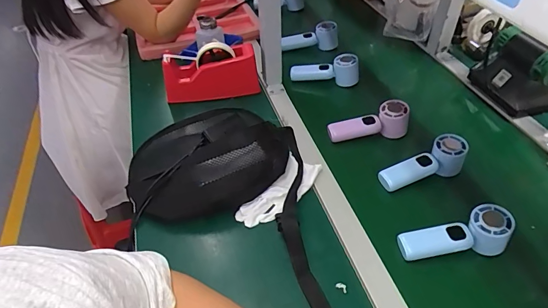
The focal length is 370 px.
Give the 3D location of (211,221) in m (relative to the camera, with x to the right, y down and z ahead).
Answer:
(-0.099, 0.107, 0.578)

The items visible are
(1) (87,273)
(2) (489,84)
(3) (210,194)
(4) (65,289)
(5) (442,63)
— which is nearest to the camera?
(4) (65,289)

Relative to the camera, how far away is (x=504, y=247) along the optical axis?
515mm

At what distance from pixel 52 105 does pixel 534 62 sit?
1105mm

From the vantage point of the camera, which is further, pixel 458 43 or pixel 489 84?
pixel 458 43

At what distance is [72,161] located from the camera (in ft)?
3.399

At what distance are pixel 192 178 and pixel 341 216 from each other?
25.0 centimetres

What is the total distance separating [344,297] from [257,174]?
0.727ft

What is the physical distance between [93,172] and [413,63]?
36.82 inches

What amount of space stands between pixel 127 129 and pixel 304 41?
54.6 cm

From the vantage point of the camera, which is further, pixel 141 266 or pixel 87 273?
pixel 141 266

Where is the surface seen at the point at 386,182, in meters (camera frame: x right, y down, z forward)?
(0.189, 0.048, 0.612)

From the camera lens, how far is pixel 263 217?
0.580 metres

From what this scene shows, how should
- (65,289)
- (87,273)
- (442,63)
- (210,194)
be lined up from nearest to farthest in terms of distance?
(65,289)
(87,273)
(210,194)
(442,63)

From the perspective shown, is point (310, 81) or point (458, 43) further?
point (458, 43)

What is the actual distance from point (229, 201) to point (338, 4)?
3.308 ft

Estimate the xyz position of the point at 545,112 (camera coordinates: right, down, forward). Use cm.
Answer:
(54.8, -8.4, 73.8)

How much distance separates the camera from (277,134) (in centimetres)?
63.2

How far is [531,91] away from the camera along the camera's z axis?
27.55 inches

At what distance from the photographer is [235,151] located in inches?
23.71

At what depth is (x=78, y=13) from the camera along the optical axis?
0.791 meters

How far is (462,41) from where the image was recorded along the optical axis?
925 mm

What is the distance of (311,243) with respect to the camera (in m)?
0.558
